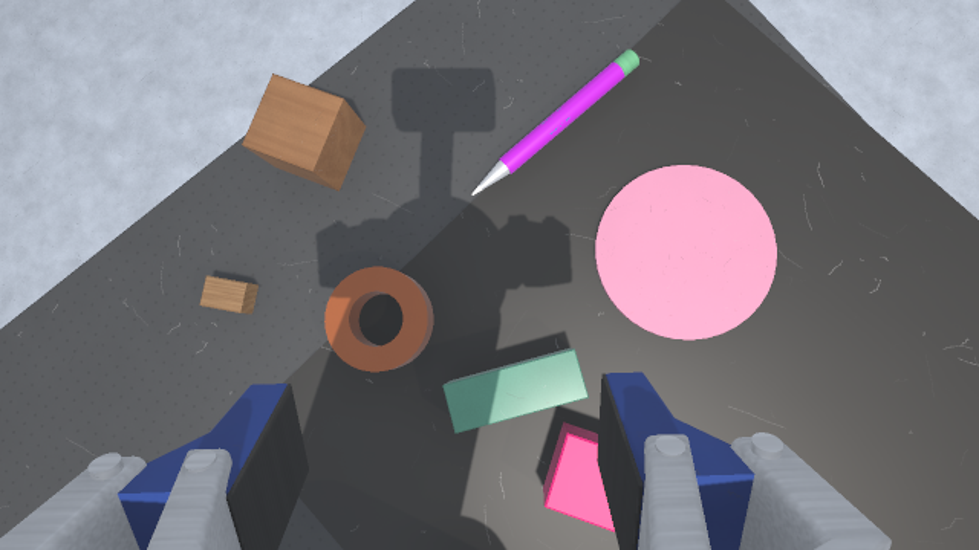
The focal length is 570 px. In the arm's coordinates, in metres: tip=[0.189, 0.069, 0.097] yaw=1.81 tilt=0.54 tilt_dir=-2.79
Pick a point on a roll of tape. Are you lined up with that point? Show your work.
Roll of tape: pixel (349, 320)
Spot straight below the gripper: (501, 370)
Error right in the picture ~ -0.089 m
Error up in the picture ~ 0.031 m
Picture right, in the arm's axes = (cos(yaw), sin(yaw)) = (cos(1.81), sin(1.81)) = (-0.237, 0.972)
Picture up, in the arm's axes = (-sin(yaw), cos(yaw)) = (-0.972, -0.237)
Move = error right * picture right + error up * picture up = -0.089 * (-0.237, 0.972) + 0.031 * (-0.972, -0.237) = (-0.009, -0.094) m
Goal = tip + move = (0.189, 0.069) + (-0.009, -0.094) = (0.180, -0.025) m
Distance to move = sqrt((-0.009)**2 + (-0.094)**2) = 0.094 m
Lined up (within 0.02 m)? 0.094 >= 0.02, so no
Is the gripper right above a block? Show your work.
Block: pixel (514, 390)
Spot straight below the gripper: (501, 370)
Error right in the picture ~ 0.007 m
Error up in the picture ~ -0.011 m
Picture right, in the arm's axes = (cos(yaw), sin(yaw)) = (cos(1.81), sin(1.81)) = (-0.237, 0.972)
Picture up, in the arm's axes = (-sin(yaw), cos(yaw)) = (-0.972, -0.237)
Move = error right * picture right + error up * picture up = 0.007 * (-0.237, 0.972) + (-0.011) * (-0.972, -0.237) = (0.009, 0.009) m
Goal = tip + move = (0.189, 0.069) + (0.009, 0.009) = (0.198, 0.078) m
Distance to move = sqrt(0.009**2 + 0.009**2) = 0.013 m
Lined up (within 0.02 m)? 0.013 < 0.02, so yes
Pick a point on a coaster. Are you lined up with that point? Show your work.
Coaster: pixel (686, 252)
Spot straight below the gripper: (501, 370)
Error right in the picture ~ 0.109 m
Error up in the picture ~ 0.064 m
Picture right, in the arm's axes = (cos(yaw), sin(yaw)) = (cos(1.81), sin(1.81)) = (-0.237, 0.972)
Picture up, in the arm's axes = (-sin(yaw), cos(yaw)) = (-0.972, -0.237)
Move = error right * picture right + error up * picture up = 0.109 * (-0.237, 0.972) + 0.064 * (-0.972, -0.237) = (-0.088, 0.091) m
Goal = tip + move = (0.189, 0.069) + (-0.088, 0.091) = (0.101, 0.160) m
Distance to move = sqrt((-0.088)**2 + 0.091**2) = 0.127 m
Lined up (within 0.02 m)? 0.127 >= 0.02, so no
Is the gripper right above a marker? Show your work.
Marker: pixel (562, 118)
Spot straight below the gripper: (501, 370)
Error right in the picture ~ 0.040 m
Error up in the picture ~ 0.148 m
Picture right, in the arm's axes = (cos(yaw), sin(yaw)) = (cos(1.81), sin(1.81)) = (-0.237, 0.972)
Picture up, in the arm's axes = (-sin(yaw), cos(yaw)) = (-0.972, -0.237)
Move = error right * picture right + error up * picture up = 0.040 * (-0.237, 0.972) + 0.148 * (-0.972, -0.237) = (-0.153, 0.004) m
Goal = tip + move = (0.189, 0.069) + (-0.153, 0.004) = (0.036, 0.073) m
Distance to move = sqrt((-0.153)**2 + 0.004**2) = 0.153 m
Lined up (within 0.02 m)? 0.153 >= 0.02, so no
